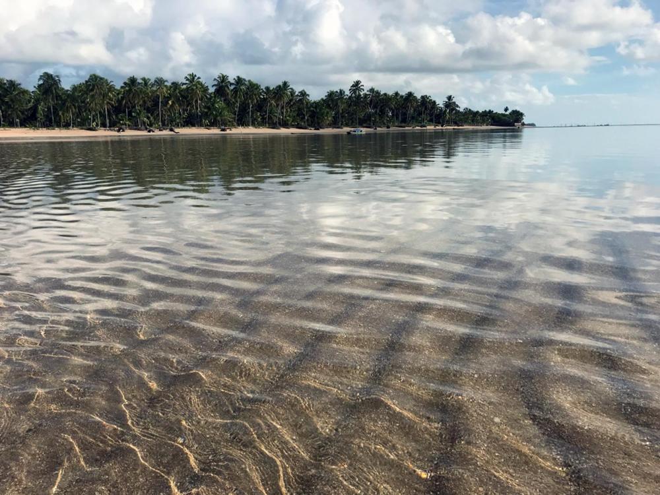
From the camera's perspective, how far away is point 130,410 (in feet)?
13.3

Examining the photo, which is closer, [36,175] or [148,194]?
[148,194]

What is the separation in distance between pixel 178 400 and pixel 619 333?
5.18 meters

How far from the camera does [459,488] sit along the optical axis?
314 cm

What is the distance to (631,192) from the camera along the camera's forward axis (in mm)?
17062

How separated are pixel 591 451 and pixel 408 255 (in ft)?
18.1

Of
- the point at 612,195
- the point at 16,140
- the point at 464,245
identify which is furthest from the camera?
the point at 16,140

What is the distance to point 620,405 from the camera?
3.99 meters

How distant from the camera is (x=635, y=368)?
4.60 m

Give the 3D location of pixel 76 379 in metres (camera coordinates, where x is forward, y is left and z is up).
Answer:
(4.57, 2.66, -1.38)

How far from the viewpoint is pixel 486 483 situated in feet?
10.4

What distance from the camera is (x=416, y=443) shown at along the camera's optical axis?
3559 mm

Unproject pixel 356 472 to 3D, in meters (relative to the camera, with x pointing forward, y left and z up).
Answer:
(3.29, -0.20, -1.70)

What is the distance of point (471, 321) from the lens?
5762 mm

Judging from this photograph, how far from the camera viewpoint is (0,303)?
258 inches

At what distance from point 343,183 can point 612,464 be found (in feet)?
59.8

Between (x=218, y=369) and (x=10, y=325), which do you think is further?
(x=10, y=325)

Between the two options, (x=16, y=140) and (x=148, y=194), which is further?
(x=16, y=140)

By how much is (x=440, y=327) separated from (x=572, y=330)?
5.32 ft

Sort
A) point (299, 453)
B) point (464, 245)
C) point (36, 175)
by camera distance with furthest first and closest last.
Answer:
point (36, 175) → point (464, 245) → point (299, 453)

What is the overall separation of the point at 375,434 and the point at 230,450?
1198 millimetres

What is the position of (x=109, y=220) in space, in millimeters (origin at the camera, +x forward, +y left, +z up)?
(12289, 6220, 755)

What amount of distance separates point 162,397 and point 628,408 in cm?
436
